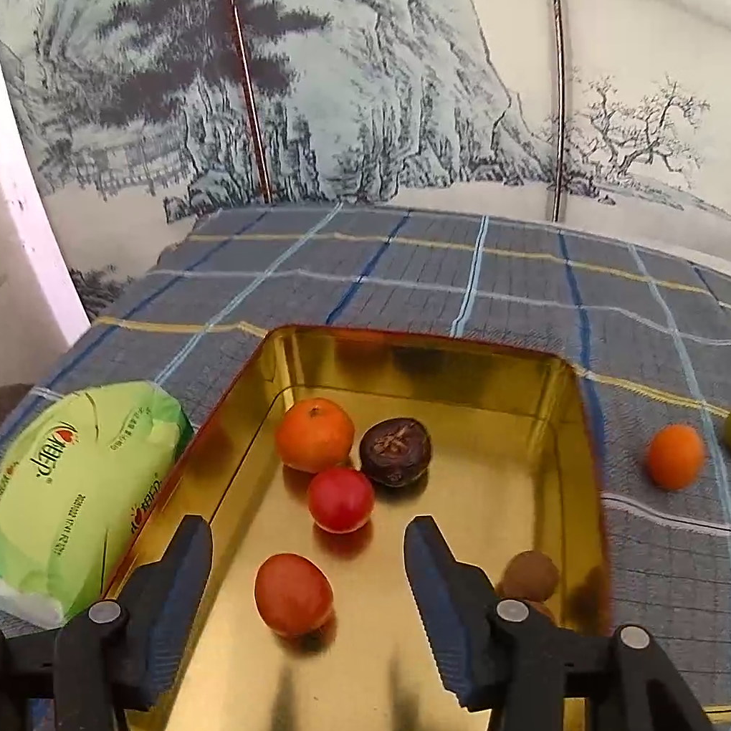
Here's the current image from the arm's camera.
(1) A robot must reject the incorrect claim about distance to the camera. Which does it reject: the red tomato seen at x=342, y=499 is nearer or the painted screen is nearer?
Solution: the painted screen is nearer
(2) If the two vertical halves of the frame changed places, would the part of the gold tin seen at x=588, y=428 be found to the right of the centre line?
Solution: no
